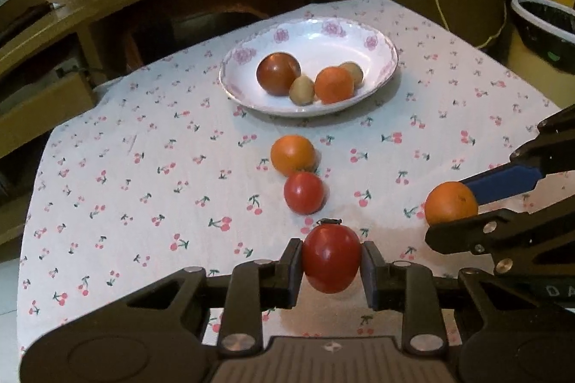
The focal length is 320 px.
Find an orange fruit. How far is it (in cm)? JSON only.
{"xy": [449, 201], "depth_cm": 16.0}
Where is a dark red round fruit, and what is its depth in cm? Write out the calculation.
Position in the image: (330, 246)
Edges: (331, 223), (331, 293)
Apparent span = 293 - 223 = 70 px
Real span ≈ 3.3 cm
Depth = focal length × real span / apparent span = 320 × 3.3 / 70 = 15.1 cm
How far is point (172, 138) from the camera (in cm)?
28.9
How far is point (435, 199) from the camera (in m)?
0.165
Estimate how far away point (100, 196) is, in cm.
24.3
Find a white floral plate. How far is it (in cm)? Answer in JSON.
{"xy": [320, 42], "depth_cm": 36.5}
